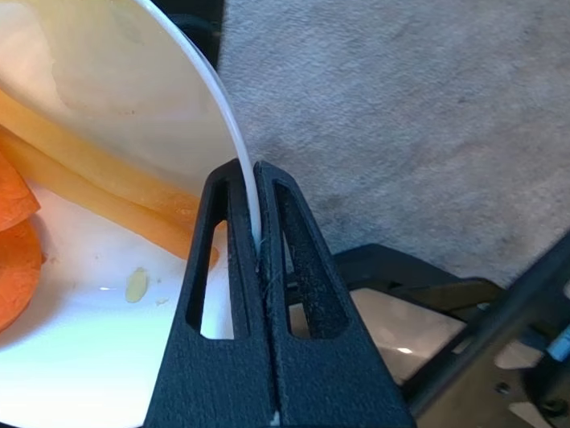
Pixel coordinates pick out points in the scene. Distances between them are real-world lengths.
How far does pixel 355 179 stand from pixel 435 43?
8.54 inches

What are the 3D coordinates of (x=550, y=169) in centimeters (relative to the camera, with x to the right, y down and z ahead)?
(39.0, -6.7, 82.7)

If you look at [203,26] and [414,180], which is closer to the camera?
[203,26]

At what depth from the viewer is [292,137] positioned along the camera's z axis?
0.759 m

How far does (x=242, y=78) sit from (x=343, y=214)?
25.9 centimetres

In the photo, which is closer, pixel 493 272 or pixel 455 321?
pixel 455 321

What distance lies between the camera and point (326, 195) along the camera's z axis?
0.800 meters

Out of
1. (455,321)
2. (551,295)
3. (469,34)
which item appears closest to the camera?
(551,295)

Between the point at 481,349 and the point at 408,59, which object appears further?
the point at 408,59

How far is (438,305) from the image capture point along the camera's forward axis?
61.7 centimetres

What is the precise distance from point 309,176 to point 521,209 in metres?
0.330

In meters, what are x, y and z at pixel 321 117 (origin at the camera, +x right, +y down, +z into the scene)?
(0.051, -0.140, 0.756)

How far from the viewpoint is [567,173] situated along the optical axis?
0.831 metres

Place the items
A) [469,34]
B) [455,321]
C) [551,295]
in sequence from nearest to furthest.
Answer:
1. [551,295]
2. [455,321]
3. [469,34]

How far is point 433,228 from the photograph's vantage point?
0.839m

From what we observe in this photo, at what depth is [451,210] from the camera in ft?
2.731

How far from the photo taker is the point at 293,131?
0.755 metres

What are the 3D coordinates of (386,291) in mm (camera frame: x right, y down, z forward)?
(111, 87, 608)

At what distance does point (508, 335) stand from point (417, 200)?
53.7cm

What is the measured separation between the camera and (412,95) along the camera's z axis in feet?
2.504

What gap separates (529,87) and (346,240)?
33.7 cm

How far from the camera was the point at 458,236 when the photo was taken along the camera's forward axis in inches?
33.37

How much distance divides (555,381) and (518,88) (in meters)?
0.593
